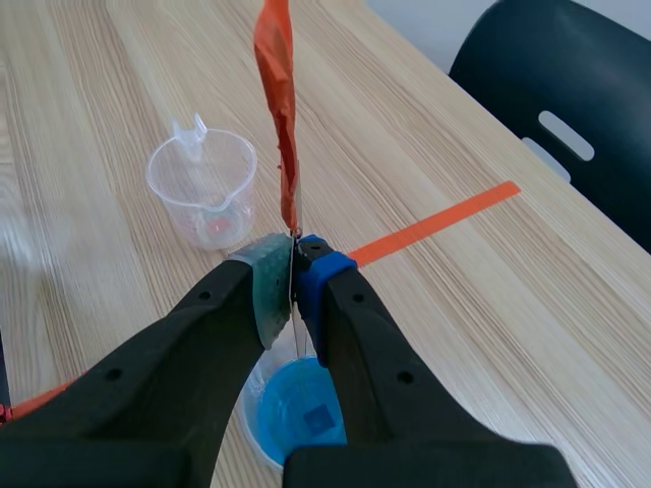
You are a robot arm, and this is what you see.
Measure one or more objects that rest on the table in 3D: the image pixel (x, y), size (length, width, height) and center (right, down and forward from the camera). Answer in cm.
1. clear plastic measuring cup: [202, 177], [9.4, 9.4, 9.0], [-10.7, -4.5, 37.8] cm

